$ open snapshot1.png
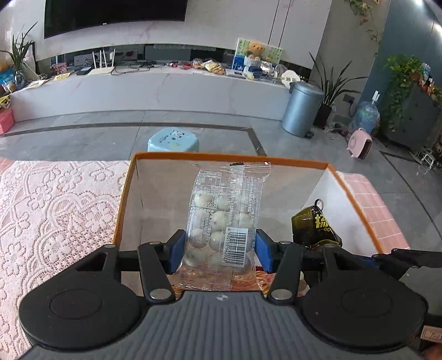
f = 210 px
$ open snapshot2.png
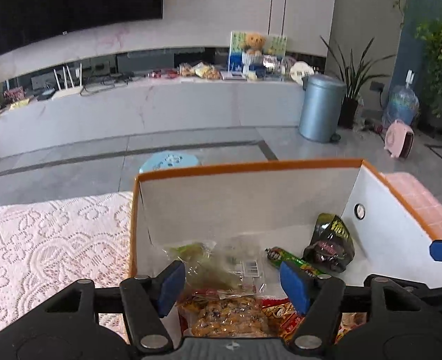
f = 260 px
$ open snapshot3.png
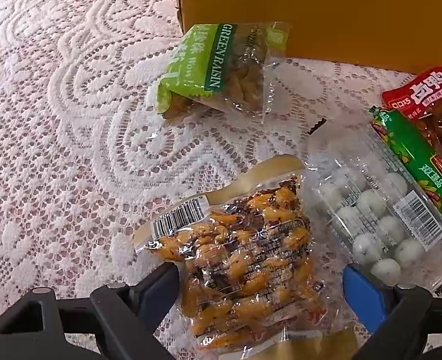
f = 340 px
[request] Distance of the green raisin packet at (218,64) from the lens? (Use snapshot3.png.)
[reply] 6.4 in.
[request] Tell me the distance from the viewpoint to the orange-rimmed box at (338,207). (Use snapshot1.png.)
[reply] 10.7 in.
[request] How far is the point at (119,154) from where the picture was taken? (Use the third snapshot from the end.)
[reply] 40.3 in.
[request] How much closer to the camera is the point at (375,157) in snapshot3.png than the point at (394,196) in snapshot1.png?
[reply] 41.4 in.
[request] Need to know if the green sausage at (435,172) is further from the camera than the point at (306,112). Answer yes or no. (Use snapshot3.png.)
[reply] No.
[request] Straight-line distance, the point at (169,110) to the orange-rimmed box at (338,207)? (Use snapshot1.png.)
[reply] 55.8 in.
